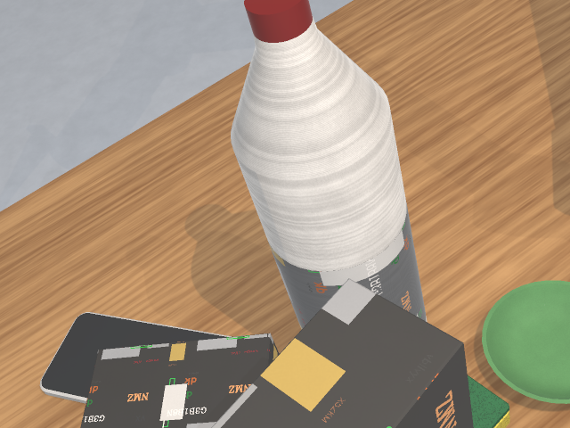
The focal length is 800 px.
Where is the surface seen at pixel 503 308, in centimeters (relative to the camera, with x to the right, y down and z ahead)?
(15.8, 6.8, 57.5)

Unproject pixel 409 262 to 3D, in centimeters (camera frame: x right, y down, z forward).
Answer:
(7.7, 3.0, 49.2)

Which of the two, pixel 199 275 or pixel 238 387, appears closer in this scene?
pixel 238 387

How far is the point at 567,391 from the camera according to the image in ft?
1.752

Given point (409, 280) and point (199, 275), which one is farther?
point (199, 275)

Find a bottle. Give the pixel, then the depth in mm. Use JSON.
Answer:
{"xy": [322, 165], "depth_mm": 399}

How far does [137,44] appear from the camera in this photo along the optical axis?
247.6cm

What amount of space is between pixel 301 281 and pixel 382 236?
5.9 cm

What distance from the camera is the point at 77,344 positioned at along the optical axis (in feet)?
2.151

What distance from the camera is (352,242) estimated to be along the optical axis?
442 mm

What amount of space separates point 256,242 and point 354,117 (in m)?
0.313

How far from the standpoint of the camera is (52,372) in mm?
643

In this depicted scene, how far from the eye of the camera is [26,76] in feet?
8.201

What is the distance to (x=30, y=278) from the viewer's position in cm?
73.1

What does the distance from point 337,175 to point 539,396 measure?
22.9 centimetres

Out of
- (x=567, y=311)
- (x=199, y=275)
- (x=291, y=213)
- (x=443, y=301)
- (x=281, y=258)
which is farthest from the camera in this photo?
(x=199, y=275)

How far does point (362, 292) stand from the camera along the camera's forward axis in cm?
29.5

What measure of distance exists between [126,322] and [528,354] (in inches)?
12.55
